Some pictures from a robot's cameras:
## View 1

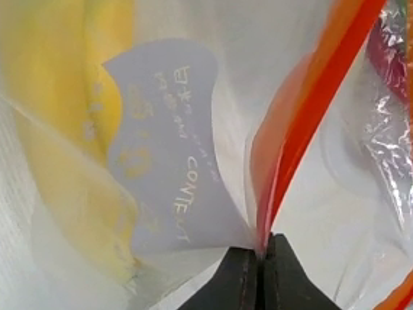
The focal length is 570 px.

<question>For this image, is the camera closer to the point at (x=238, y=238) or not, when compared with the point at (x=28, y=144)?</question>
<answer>Yep.</answer>
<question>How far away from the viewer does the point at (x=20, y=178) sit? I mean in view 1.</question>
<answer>36.2 cm.</answer>
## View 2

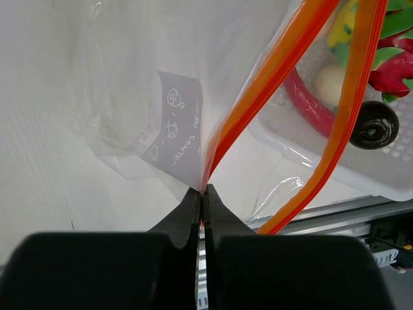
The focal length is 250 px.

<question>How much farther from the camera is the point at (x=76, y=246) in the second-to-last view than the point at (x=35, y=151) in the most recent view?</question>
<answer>6.9 cm.</answer>
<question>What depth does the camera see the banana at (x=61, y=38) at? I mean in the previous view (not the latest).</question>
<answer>32.9 cm.</answer>
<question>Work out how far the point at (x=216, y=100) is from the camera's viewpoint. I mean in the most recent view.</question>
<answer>31.8 cm.</answer>
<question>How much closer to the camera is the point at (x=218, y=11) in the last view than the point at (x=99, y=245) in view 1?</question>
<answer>9.1 cm.</answer>
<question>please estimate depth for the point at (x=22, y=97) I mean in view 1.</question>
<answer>34.1 cm.</answer>
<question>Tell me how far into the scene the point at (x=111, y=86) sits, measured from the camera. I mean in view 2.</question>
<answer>29.8 cm.</answer>
